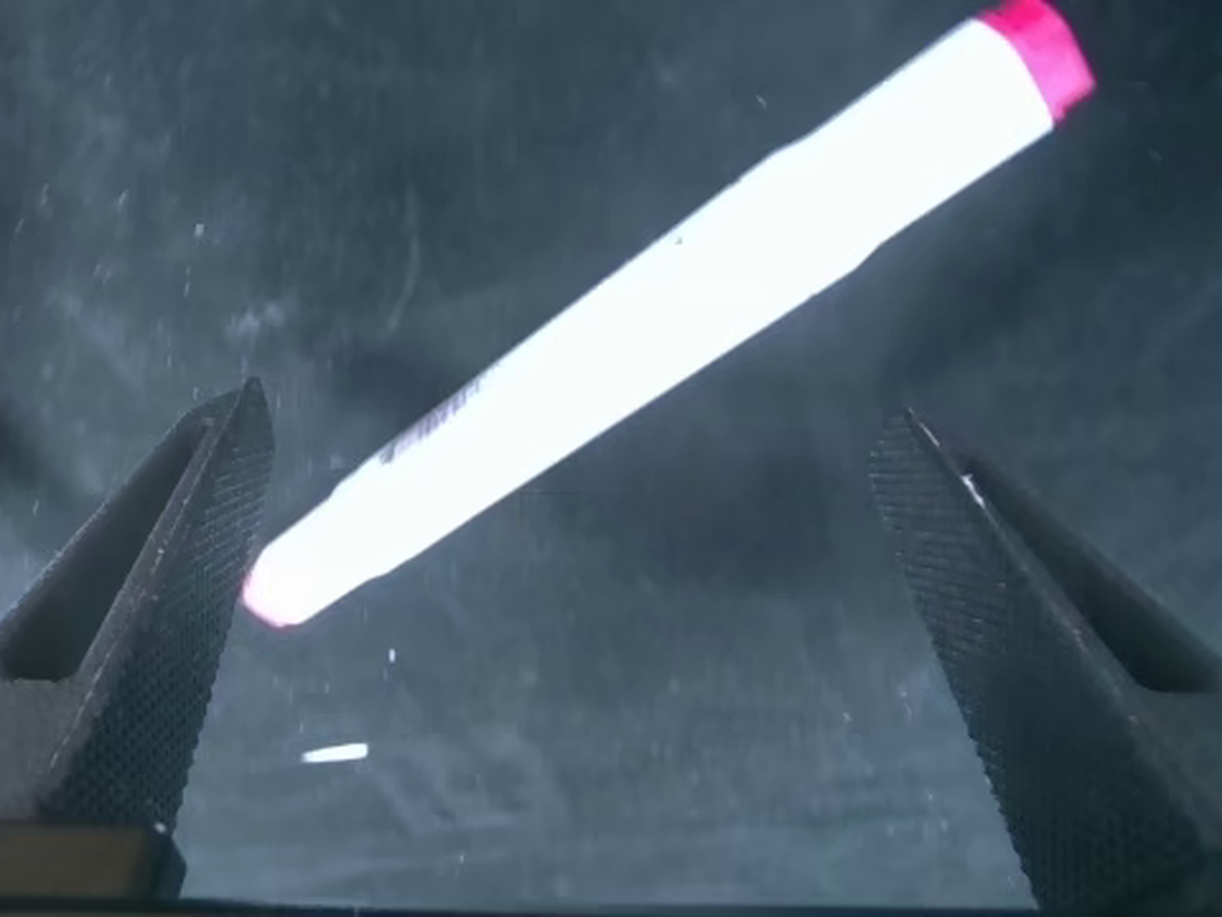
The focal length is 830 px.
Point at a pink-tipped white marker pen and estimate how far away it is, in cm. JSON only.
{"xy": [978, 98], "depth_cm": 9.4}
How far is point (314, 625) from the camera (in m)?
0.18
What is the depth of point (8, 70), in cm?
10.7
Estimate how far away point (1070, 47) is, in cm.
9.3
